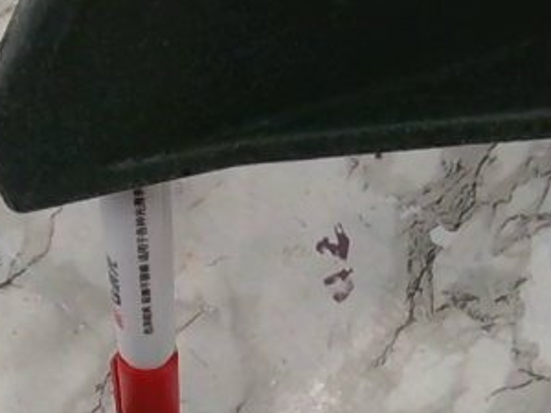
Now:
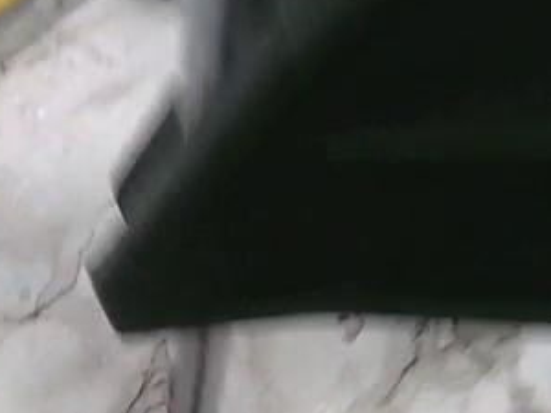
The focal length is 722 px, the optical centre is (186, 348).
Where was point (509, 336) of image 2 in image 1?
[511, 293]
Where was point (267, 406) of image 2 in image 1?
[251, 372]
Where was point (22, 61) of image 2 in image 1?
out of view
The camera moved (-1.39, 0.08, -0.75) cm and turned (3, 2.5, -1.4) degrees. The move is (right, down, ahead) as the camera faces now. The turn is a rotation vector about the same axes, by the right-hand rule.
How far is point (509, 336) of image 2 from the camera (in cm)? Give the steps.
In image 1: (511, 293)
Lens distortion: small
Without the rotation = (511, 293) rotated by (-3, -2.5, 1.4) degrees = (474, 339)
Shift in x = 474 - 509 = -35 px
Pixels from centre = 474 - 186 = 288 px
Depth = (focal length * move right - pixels from centre * move ahead) / shift = (722 * (-1.39) - 288 * (-0.75)) / (-35) = (-1003.58 - (-216)) / (-35) = -787.58 / (-35) = 22.5 cm
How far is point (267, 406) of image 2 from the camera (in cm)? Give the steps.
In image 1: (251, 372)
Lens distortion: small
Without the rotation = (251, 372) rotated by (-3, -2.5, 1.4) degrees = (218, 411)
Shift in x = 218 - 267 = -49 px
Pixels from centre = 218 - 186 = 32 px
Depth = (focal length * move right - pixels from centre * move ahead) / shift = (722 * (-1.39) - 32 * (-0.75)) / (-49) = (-1003.58 - (-24)) / (-49) = -979.58 / (-49) = 20.0 cm
